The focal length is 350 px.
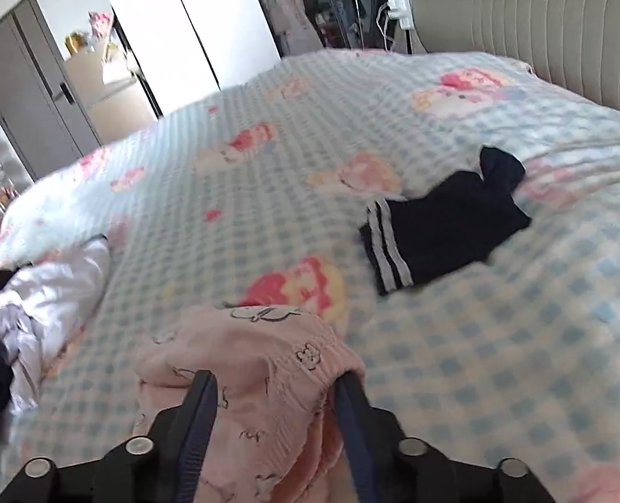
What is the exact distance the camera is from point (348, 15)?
172.6 cm

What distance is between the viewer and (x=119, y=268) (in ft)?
1.707

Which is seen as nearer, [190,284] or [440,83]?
[190,284]

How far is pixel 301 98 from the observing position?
0.918m

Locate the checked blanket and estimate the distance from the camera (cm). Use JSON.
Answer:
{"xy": [560, 318], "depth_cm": 20.8}

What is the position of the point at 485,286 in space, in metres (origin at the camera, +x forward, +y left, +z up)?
(0.285, -0.157, -0.027)

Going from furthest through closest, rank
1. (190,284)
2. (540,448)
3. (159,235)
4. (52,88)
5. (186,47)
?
(52,88) → (186,47) → (159,235) → (190,284) → (540,448)

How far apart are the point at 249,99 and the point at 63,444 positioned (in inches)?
39.26

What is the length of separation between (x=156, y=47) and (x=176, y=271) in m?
1.854

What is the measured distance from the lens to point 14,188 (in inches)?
82.52

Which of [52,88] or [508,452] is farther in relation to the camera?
[52,88]

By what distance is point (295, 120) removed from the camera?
821 mm

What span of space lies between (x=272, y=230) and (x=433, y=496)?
0.433 m

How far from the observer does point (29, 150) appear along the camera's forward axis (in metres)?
2.223

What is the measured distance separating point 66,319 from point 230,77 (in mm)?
1825

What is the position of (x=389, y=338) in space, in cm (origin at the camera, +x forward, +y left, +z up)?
(27.7, -6.6, -6.9)

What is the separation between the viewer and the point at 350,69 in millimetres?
923

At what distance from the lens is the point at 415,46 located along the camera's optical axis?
1231 millimetres
